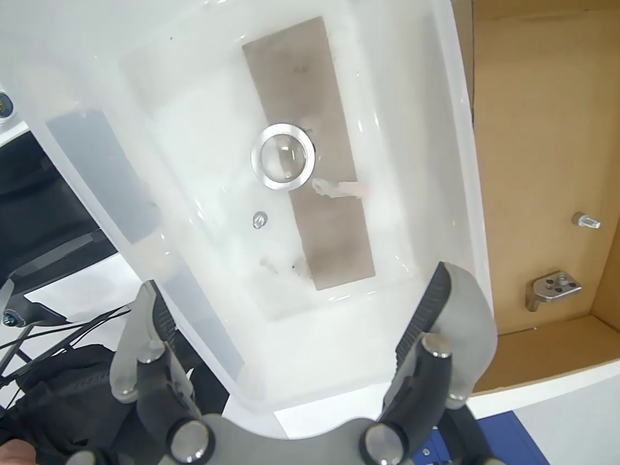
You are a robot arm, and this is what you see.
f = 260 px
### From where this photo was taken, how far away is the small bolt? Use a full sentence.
From the lens, the small bolt is about 23.9cm away.

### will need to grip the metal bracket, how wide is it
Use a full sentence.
Measured across, the metal bracket comes to 2.8cm.

